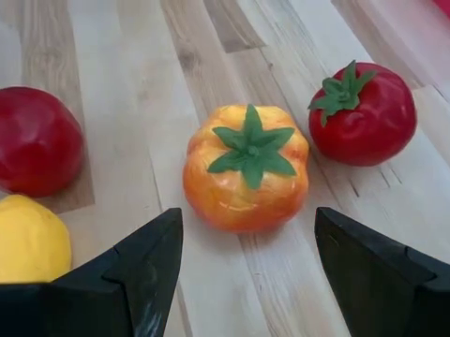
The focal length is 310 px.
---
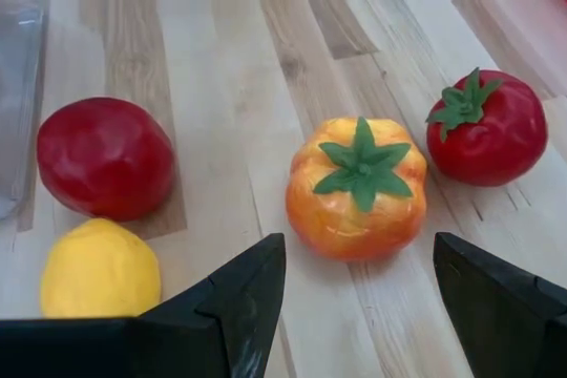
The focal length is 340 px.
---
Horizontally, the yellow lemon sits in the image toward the left.
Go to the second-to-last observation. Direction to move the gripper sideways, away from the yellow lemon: right.
